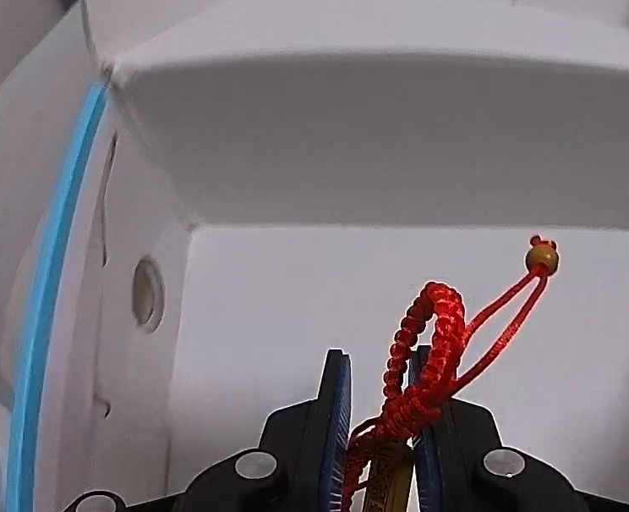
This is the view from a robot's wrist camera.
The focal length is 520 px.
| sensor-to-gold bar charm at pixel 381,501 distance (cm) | 10 |
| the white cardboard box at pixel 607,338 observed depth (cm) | 24 |
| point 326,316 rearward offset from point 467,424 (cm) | 17 |
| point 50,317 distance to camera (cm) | 15 |
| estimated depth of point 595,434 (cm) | 22 |
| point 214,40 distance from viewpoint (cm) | 19 |
